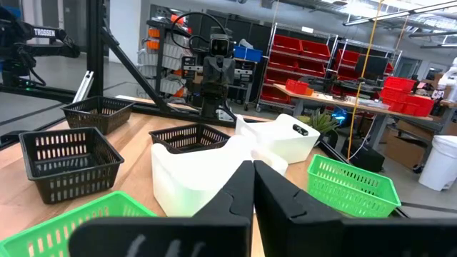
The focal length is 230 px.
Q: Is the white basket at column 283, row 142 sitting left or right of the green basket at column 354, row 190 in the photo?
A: left
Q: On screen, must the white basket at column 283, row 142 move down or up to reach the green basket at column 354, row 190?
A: down
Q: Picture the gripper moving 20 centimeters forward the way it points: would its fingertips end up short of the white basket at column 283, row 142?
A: yes
